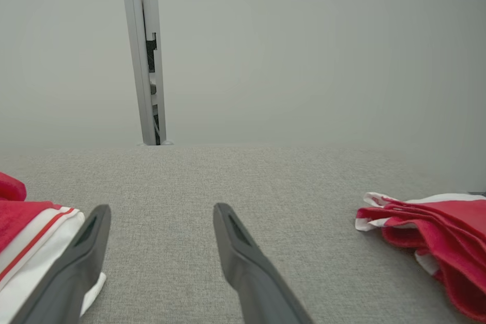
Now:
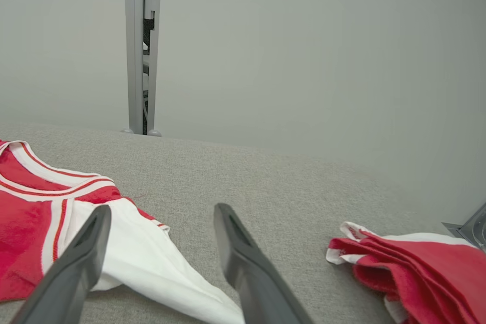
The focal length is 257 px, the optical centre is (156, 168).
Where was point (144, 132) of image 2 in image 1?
[158, 144]
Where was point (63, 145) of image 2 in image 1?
[95, 163]
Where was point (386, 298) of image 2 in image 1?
[417, 253]
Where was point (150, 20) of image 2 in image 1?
[152, 41]
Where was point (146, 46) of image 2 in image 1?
[151, 65]
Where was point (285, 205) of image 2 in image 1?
[309, 188]
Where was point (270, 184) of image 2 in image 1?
[291, 171]
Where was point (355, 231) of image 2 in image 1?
[378, 199]
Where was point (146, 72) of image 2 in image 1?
[154, 90]
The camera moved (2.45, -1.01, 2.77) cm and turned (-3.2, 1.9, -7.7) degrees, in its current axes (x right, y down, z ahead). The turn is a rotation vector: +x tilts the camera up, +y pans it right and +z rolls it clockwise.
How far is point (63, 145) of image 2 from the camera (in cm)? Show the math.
In image 1: (95, 163)
Lens distortion: small
Without the rotation = (95, 163) rotated by (3.2, -1.9, 7.7) degrees = (88, 140)
Disparity in x = 88 - 63 = 25 px
Pixels from centre = 88 - 156 = -68 px
Depth = (focal length × move right - pixels from centre × move ahead) / disparity = (257 × 2.45 - (-68) × 2.77) / 25 = (629.65 - (-188.36)) / 25 = 818.01 / 25 = 32.7 cm
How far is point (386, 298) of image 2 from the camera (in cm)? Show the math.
In image 1: (417, 253)
Lens distortion: too large to triangulate
Depth by eye ≈ 17.5 cm
